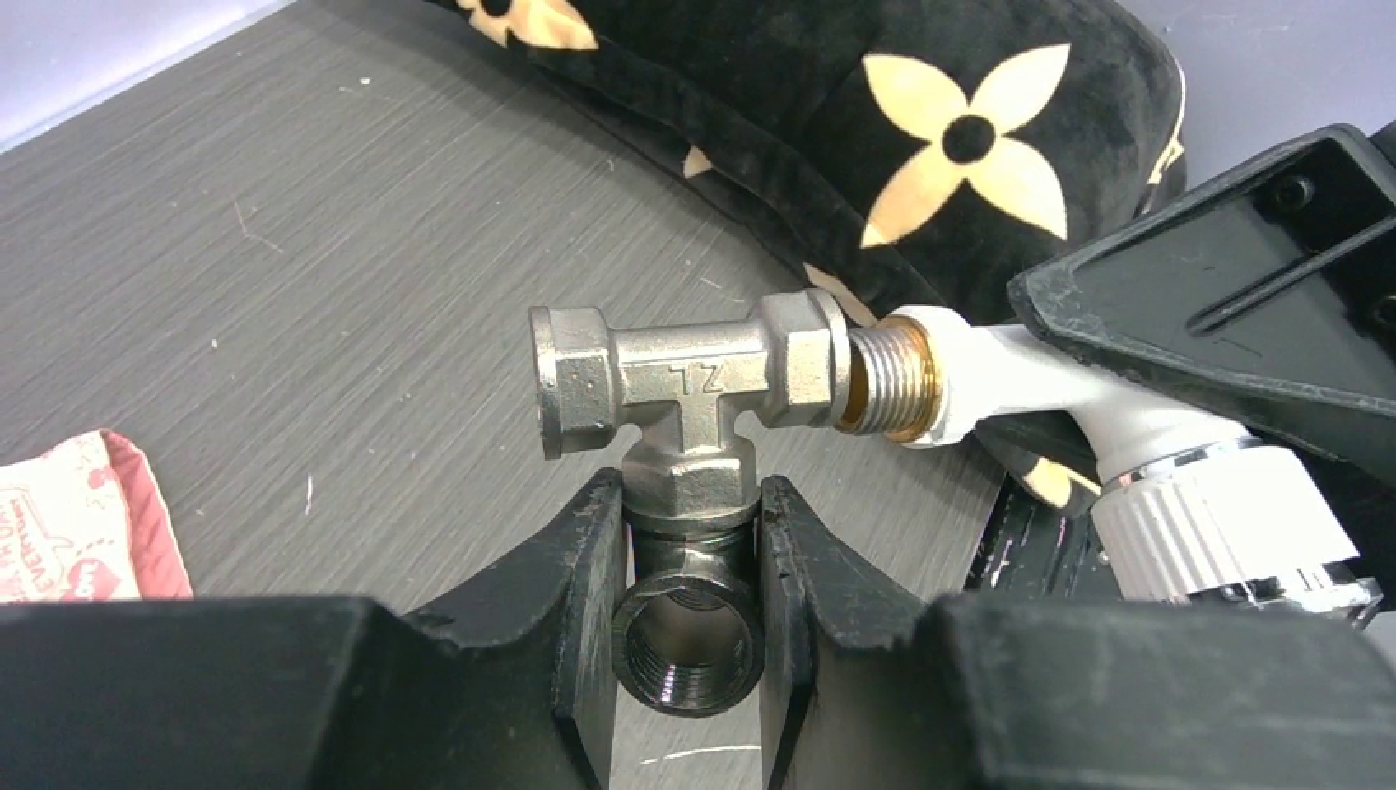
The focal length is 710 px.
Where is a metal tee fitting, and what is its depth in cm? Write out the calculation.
Location: (670, 379)
Endpoints: (689, 324), (715, 712)
Size in pixels = √((715 - 689)² + (712 - 324)²) = 389 px
Actual size ≈ 7.0 cm
Distance from the camera = focal length · actual size / size in pixels = 710 · 7.0 / 389 = 12.8 cm
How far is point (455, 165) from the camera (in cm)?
55.4
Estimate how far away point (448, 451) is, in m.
0.45
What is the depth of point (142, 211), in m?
0.48
